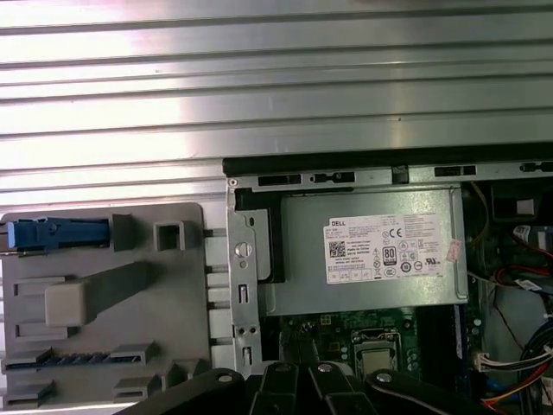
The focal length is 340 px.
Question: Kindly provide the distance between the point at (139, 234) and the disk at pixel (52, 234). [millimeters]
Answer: 125 millimeters.

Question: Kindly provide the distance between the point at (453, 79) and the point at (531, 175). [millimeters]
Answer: 214 millimeters.

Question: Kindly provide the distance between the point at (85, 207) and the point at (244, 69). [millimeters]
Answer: 232 millimeters.

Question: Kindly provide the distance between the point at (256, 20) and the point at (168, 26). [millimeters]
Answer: 99 millimeters.

